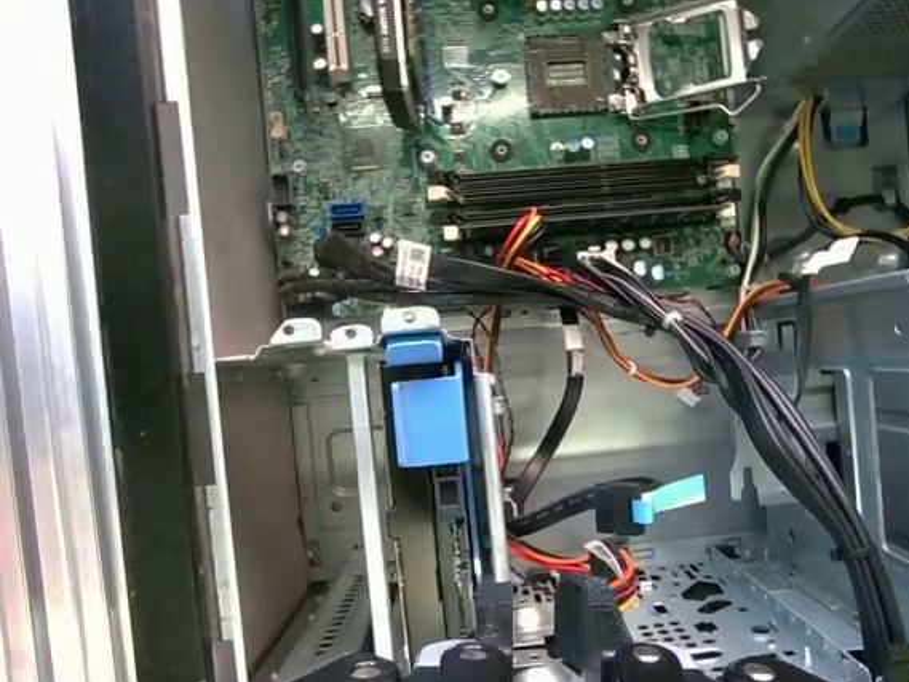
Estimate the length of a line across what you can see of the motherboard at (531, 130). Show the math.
Actual span ≈ 24.3 cm
Endpoints: (267, 130), (730, 130)
Span in the image = 730 - 267 = 463 px
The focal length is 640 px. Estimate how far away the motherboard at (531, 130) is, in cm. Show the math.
Distance from the camera = focal length * actual span / span in the image = 640 * 24.3 / 463 = 33.6 cm
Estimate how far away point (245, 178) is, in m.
0.291
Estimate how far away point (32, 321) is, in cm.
33.4
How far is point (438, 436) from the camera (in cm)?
19.1
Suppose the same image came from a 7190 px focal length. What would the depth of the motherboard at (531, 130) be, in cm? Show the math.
Distance from the camera = focal length * actual span / span in the image = 7190 * 24.3 / 463 = 377.4 cm
